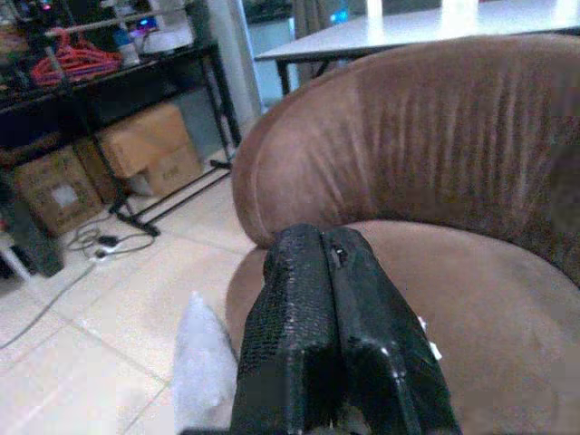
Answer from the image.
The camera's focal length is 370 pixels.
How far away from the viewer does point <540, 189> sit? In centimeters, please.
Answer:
roughly 66.0 centimeters
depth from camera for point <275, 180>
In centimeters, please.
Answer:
roughly 80.5 centimeters
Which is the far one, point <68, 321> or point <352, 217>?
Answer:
point <68, 321>
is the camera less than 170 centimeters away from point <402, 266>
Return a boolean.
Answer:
true
